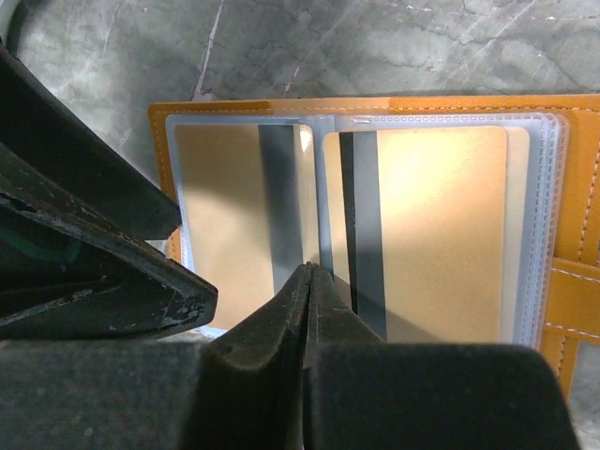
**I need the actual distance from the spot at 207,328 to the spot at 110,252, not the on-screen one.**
The spot at 110,252 lies at a distance from the spot at 207,328 of about 8.6 centimeters.

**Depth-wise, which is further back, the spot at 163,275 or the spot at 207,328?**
From the camera's viewpoint, the farther of the spot at 163,275 and the spot at 207,328 is the spot at 207,328.

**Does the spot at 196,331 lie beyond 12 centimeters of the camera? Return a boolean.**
true

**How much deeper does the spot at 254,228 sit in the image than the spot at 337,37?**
The spot at 254,228 is more remote from the camera than the spot at 337,37 by 2.7 centimeters.

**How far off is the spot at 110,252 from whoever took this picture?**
The z-distance from the camera to the spot at 110,252 is 10.3 centimeters.

